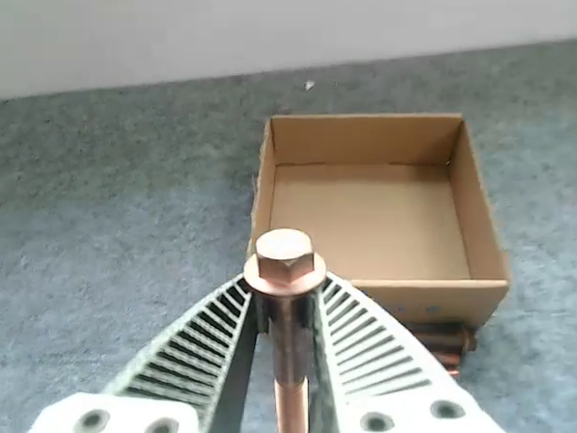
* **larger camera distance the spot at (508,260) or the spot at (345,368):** the spot at (508,260)
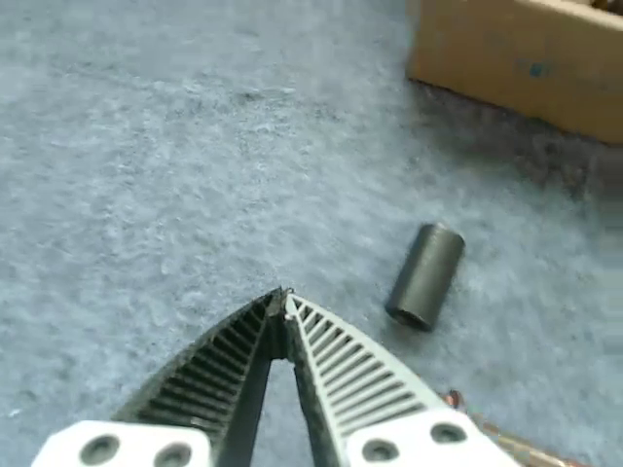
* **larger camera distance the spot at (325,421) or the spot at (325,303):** the spot at (325,303)
